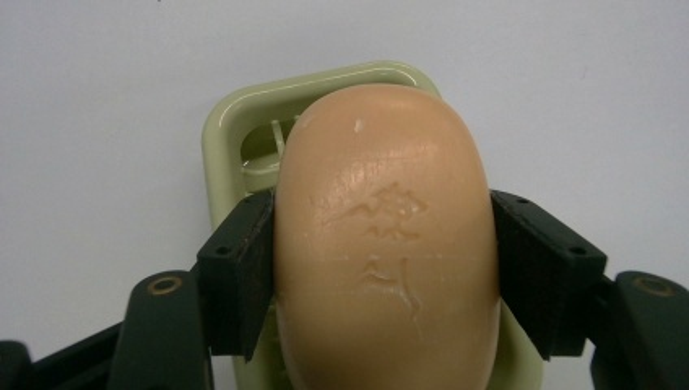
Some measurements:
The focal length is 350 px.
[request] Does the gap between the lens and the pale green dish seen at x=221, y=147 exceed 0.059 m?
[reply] yep
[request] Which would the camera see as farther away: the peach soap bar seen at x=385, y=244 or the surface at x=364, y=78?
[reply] the surface at x=364, y=78
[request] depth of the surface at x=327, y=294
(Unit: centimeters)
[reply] 7.5 cm
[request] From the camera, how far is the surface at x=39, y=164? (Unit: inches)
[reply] 5.6 in
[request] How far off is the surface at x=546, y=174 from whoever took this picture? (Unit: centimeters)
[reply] 14.7 cm
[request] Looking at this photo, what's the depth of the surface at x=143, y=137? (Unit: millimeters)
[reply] 149 mm
